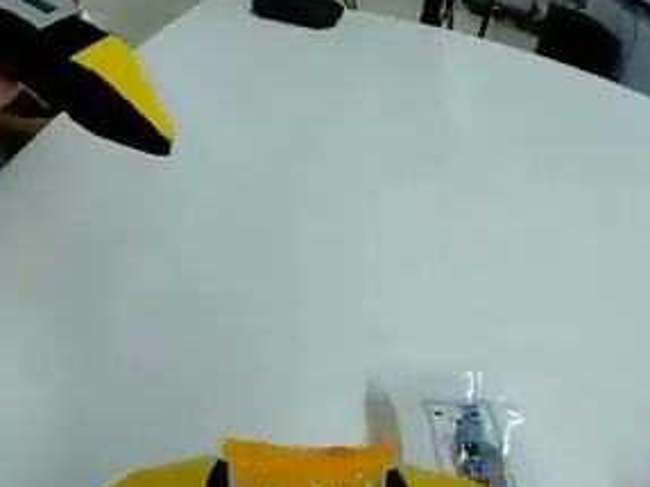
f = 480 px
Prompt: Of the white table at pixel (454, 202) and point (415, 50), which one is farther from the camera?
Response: point (415, 50)

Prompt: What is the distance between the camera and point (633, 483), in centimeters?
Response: 14.7 cm

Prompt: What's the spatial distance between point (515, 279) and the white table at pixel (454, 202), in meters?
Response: 0.060 m

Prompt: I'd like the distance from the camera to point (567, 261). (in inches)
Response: 9.4 in

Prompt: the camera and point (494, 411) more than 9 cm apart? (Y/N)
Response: Y

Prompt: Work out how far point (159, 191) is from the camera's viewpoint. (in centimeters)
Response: 23.4 cm

